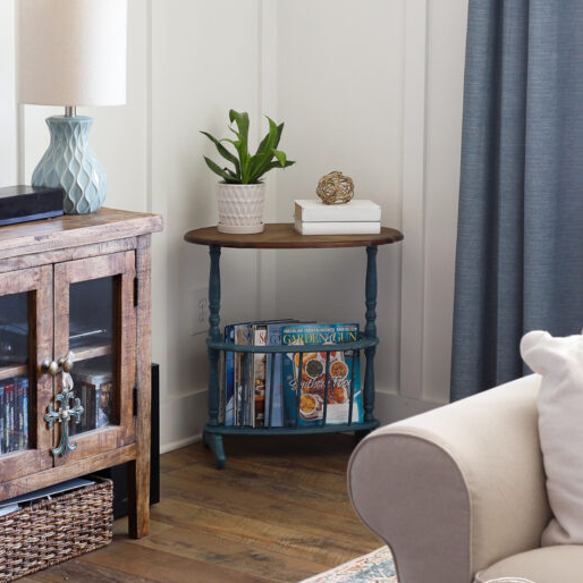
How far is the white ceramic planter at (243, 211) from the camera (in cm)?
431.6
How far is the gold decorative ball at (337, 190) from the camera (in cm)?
434.8
